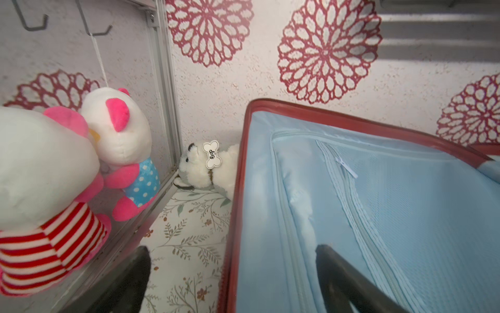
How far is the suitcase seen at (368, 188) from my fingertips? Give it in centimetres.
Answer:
About 15.4 centimeters.
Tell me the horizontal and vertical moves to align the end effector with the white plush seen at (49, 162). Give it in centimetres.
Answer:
Left: 17.2 centimeters and up: 1.1 centimeters.
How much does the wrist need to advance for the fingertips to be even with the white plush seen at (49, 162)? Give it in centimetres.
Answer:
About 7.7 centimeters.
